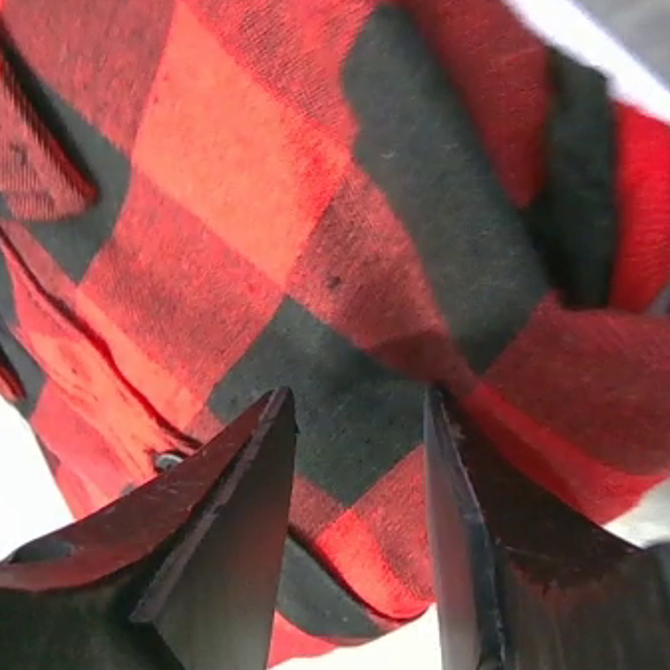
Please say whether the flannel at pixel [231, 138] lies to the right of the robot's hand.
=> no
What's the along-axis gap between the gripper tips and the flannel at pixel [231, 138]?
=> Looks like 2.1 cm.
